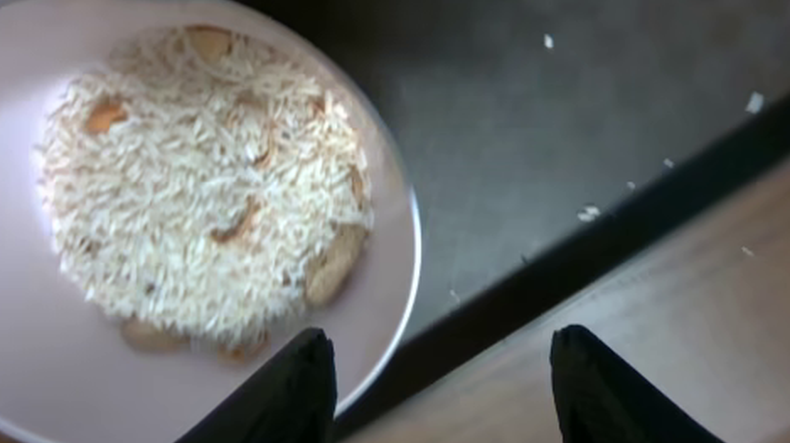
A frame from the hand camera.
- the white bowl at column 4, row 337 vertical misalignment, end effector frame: 2.5 cm down
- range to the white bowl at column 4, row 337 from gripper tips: 11.2 cm
